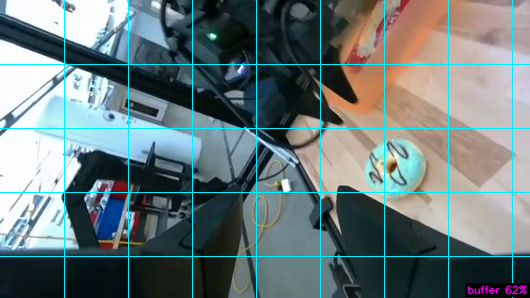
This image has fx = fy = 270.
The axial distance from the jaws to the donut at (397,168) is 222 millimeters.
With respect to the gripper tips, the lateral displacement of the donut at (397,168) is 160 millimeters to the right.
